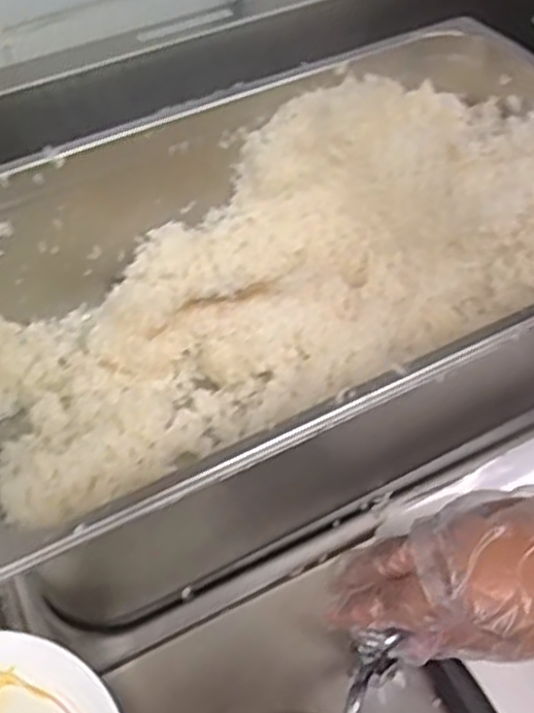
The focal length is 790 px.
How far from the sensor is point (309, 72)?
0.652 m

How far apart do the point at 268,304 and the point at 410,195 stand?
14.4 centimetres

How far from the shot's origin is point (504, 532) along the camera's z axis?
0.366m

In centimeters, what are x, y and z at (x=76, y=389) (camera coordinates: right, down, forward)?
(-14.4, 2.6, 60.0)

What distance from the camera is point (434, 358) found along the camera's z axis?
1.410ft

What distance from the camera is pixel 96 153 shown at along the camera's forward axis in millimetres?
597

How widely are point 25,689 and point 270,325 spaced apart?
0.294 metres

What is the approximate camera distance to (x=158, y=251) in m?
0.650

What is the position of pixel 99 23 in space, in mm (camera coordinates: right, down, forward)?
(-150, -298, 727)

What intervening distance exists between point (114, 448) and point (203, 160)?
24.5 cm

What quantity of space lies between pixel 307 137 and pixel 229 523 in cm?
31.0

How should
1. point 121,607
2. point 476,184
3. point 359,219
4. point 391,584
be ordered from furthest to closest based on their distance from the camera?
point 359,219
point 476,184
point 121,607
point 391,584

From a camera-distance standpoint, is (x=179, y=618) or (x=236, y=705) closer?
(x=179, y=618)

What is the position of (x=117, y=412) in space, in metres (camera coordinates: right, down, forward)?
(-0.109, 0.041, 0.578)

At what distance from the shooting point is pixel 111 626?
1.611ft

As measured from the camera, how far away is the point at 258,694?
60.3cm

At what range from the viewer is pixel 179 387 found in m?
0.625

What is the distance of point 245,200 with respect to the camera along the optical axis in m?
0.673

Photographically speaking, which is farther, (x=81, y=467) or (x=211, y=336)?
(x=211, y=336)

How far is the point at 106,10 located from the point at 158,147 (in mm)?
191

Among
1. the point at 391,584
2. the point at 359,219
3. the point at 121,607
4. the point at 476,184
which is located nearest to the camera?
the point at 391,584

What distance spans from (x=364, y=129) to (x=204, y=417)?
25.7 centimetres

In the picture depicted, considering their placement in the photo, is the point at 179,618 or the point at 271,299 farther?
the point at 271,299
